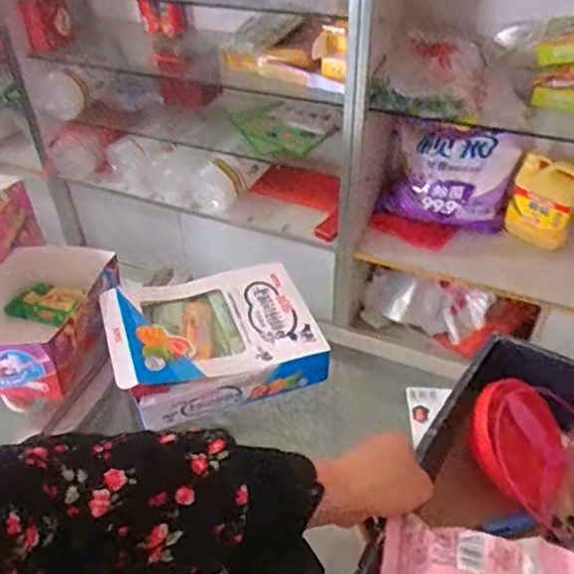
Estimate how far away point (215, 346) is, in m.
0.658
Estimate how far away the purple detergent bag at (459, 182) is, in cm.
154.2
